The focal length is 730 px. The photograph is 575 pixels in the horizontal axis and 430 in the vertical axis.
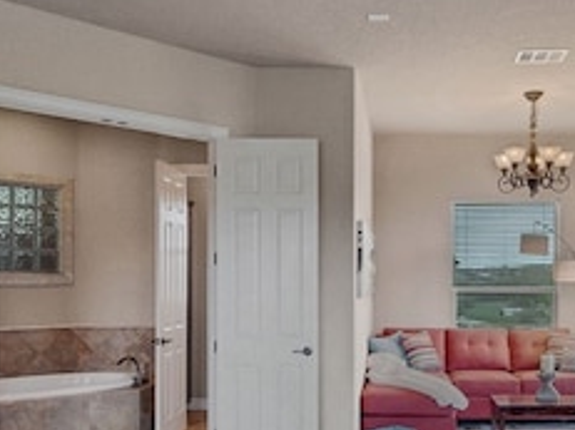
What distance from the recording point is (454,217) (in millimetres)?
7590

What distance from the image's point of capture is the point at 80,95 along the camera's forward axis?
15.1ft

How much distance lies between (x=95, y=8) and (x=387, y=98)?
101 inches

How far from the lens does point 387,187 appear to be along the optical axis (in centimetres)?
771

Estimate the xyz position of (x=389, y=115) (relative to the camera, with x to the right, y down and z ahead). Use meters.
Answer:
(0.98, -0.91, 6.84)

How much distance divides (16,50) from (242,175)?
1491 millimetres

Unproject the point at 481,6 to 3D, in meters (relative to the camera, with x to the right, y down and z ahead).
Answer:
(1.09, -1.14, 4.06)

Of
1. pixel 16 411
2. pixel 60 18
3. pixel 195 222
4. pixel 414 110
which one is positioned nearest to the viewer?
pixel 60 18

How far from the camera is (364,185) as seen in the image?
625cm

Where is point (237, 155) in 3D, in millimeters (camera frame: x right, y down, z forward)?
(-302, -384, 5100)

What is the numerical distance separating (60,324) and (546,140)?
5.06m

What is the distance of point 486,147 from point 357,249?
2.92 m

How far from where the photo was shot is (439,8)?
4131 mm

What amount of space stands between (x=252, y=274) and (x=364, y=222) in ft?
4.52

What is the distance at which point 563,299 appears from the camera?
7319 millimetres

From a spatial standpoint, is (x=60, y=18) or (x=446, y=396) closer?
(x=60, y=18)

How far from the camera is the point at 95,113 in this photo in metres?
4.67

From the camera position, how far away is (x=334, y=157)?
17.1ft

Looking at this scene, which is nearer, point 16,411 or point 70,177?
point 16,411

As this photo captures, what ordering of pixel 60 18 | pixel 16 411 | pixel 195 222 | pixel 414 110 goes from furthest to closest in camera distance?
pixel 195 222 > pixel 414 110 > pixel 16 411 > pixel 60 18

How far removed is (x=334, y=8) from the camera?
13.8 feet

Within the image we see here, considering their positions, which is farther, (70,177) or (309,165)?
(70,177)

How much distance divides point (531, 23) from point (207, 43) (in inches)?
79.5
